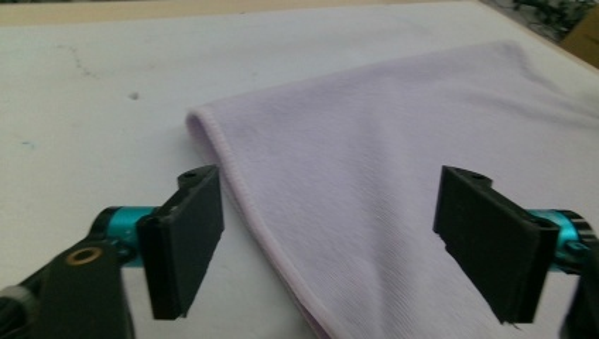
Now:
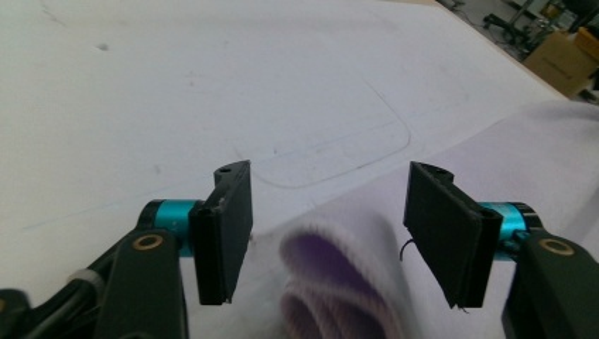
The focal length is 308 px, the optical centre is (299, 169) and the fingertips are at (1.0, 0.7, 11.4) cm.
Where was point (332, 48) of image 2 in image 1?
[363, 65]
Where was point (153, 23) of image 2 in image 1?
[180, 62]
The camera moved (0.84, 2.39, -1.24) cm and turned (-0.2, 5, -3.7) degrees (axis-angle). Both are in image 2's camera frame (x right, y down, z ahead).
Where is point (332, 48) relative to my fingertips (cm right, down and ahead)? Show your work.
Same point in image 1: (363, 65)
Lens distortion: small
Corrected for the turn = (363, 65) rotated by (0.2, -5, 3.7) degrees = (342, 69)
Shift in y = 69 - 48 = 21 px
Pixels from centre = 69 - 169 = -100 px
Depth = (focal length * move down - pixels from centre * move ahead) / shift = (308 * 2.39 - (-100) * (-1.24)) / 21 = (736.12 - 124) / 21 = 612.12 / 21 = 29.1 cm
Right of the camera = (x - centre x) * depth / focal length = (332 - 299) * 29.1 / 308 = 3.1 cm
Down from the camera = (y - centre y) * depth / focal length = (48 - 169) * 29.1 / 308 = -11.4 cm
From the fingertips = (right, down, depth) - fingertips = (3.1, -11.4, 29.1) - (1.0, 0.7, 11.4) = (2.1, -12.1, 17.7) cm
Would the fingertips close on that exact spot? no
